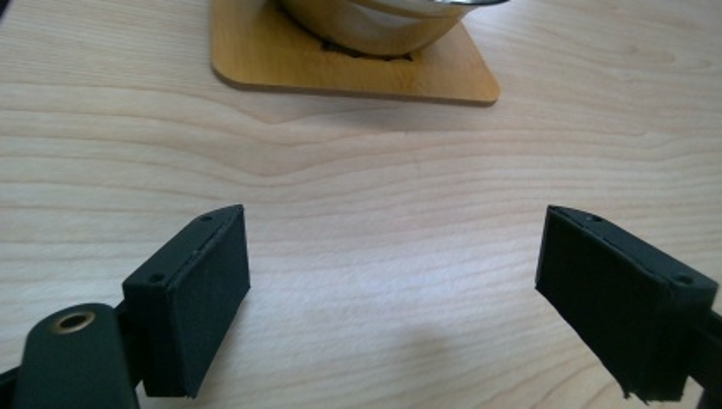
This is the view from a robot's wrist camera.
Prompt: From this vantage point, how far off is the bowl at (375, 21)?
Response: The camera is 14.7 centimeters from the bowl at (375, 21).

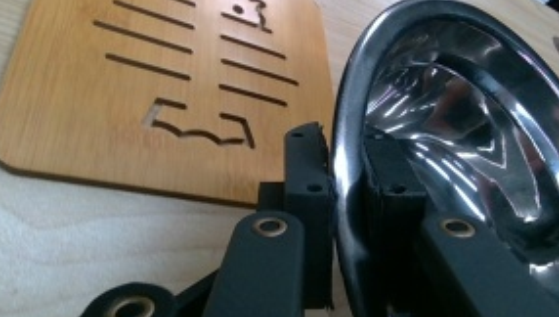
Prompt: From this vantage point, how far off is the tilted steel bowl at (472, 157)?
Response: The camera is 18.3 centimeters from the tilted steel bowl at (472, 157).

